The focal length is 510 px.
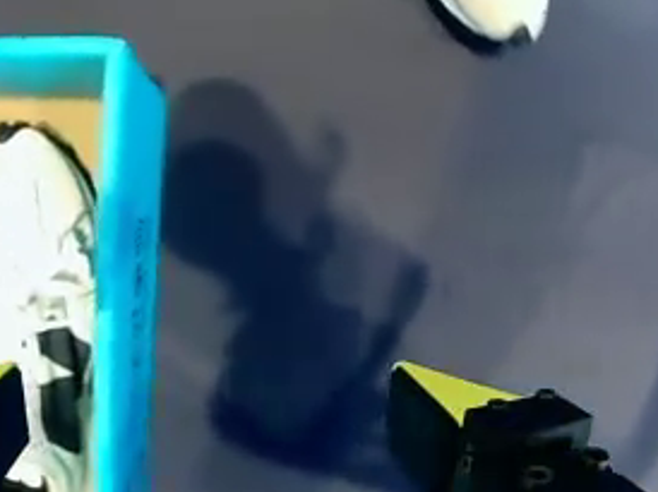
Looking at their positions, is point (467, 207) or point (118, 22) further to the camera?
point (467, 207)

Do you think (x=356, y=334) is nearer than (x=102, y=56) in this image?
No

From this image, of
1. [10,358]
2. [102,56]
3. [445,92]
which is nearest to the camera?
[102,56]

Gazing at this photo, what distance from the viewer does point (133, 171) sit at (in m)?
0.225

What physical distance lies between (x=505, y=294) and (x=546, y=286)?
0.042m

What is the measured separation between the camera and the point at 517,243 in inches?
15.38

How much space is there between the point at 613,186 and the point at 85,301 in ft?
1.417

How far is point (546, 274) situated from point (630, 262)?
0.108 meters

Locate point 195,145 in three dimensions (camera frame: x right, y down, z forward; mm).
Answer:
(-89, -68, 328)

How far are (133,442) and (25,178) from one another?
0.171 meters

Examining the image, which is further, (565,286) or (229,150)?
(565,286)

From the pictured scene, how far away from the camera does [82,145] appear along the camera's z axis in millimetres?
304

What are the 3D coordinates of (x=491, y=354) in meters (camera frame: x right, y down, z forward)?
(0.136, 0.090, 0.400)

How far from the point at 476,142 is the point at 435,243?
0.082 metres

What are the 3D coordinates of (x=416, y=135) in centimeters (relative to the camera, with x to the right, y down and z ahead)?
(6.5, -7.8, 36.0)

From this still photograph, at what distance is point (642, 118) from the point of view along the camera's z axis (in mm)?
409

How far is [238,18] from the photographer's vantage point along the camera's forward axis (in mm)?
322

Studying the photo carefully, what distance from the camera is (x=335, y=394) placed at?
37.5 cm

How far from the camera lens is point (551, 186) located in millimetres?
391

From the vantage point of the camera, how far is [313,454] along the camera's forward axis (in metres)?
0.380

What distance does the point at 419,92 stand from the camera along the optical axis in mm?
356

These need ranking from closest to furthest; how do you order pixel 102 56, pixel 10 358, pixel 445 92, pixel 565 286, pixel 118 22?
pixel 102 56
pixel 10 358
pixel 118 22
pixel 445 92
pixel 565 286
